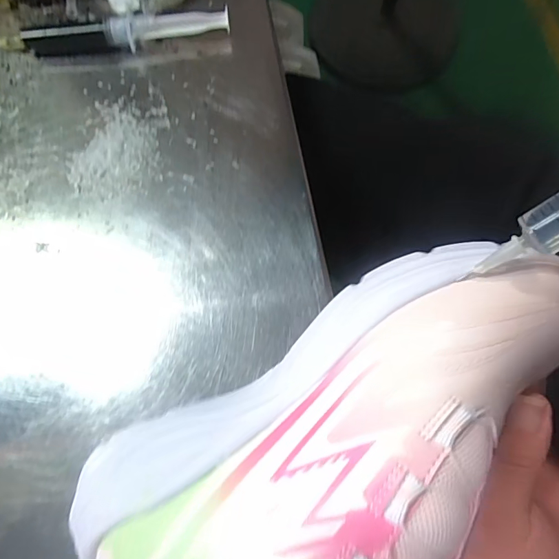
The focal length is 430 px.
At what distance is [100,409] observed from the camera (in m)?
0.243

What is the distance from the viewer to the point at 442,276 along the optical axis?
170 millimetres

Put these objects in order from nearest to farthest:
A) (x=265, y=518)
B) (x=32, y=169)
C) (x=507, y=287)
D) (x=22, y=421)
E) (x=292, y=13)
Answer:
(x=265, y=518) → (x=507, y=287) → (x=22, y=421) → (x=32, y=169) → (x=292, y=13)

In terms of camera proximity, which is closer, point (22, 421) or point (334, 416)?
point (334, 416)

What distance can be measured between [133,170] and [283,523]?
234 mm

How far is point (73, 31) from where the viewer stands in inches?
11.56

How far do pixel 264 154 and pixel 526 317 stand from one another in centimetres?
19.4

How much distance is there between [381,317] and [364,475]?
60mm

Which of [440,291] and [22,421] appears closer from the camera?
[440,291]

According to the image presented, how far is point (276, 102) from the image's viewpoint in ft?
0.990

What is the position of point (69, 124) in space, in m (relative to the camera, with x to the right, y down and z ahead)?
(-0.144, -0.106, 0.291)

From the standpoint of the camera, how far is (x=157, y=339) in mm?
258

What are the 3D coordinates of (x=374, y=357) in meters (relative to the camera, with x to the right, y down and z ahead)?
(0.035, 0.029, 0.160)

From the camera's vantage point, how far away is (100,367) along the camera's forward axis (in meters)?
0.252

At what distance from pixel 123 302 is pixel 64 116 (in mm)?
140

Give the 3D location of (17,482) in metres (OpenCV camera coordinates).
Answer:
(-0.143, 0.111, 0.231)

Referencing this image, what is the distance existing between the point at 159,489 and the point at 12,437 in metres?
0.131

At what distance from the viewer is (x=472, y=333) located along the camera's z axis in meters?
0.153

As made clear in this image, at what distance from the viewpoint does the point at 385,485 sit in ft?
0.441

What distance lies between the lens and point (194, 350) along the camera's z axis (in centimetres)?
25.7

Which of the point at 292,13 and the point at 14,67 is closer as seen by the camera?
the point at 14,67

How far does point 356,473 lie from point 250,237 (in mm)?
171

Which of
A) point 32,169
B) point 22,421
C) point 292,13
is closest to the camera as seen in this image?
point 22,421
